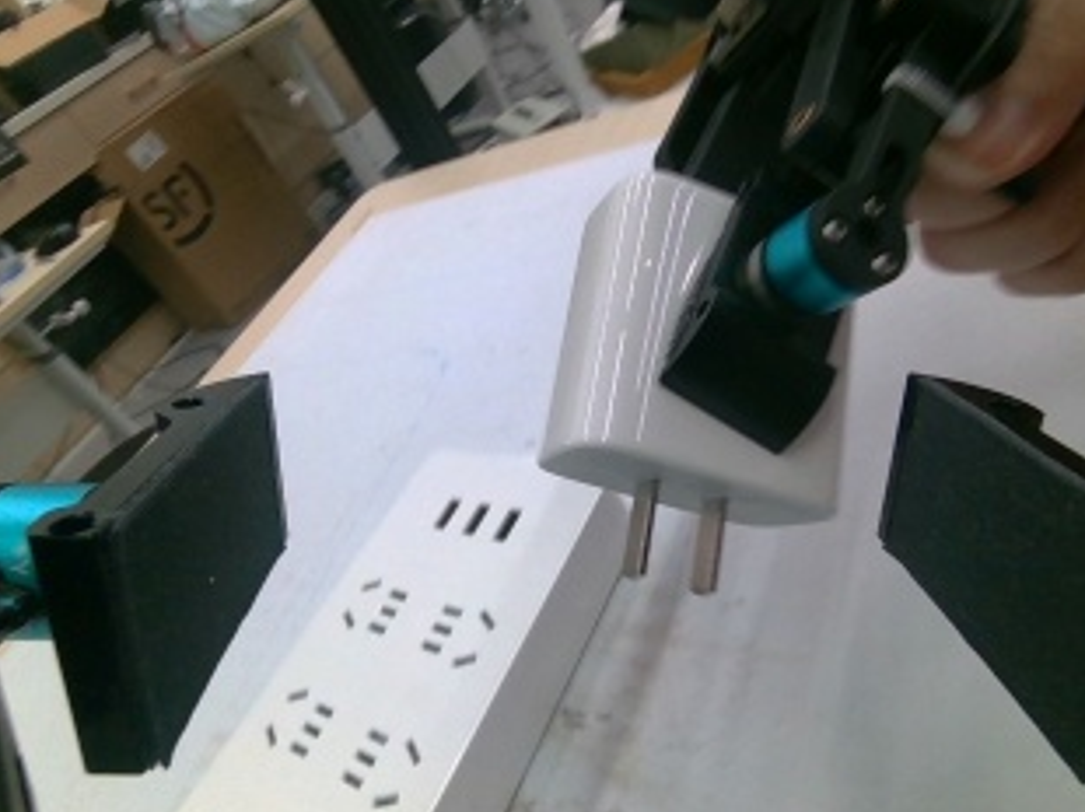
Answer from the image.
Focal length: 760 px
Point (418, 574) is 3.0 centimeters above the tabletop.
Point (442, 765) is 2.9 centimeters above the tabletop.
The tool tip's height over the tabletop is 12.7 centimeters.
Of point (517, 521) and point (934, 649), point (517, 521) is higher.
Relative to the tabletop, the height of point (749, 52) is 14.1 centimeters.
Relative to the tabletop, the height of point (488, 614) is 3.0 centimeters.
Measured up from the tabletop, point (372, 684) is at 3.0 centimeters.
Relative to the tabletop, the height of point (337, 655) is 3.0 centimeters.
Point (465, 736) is 2.9 centimeters above the tabletop.
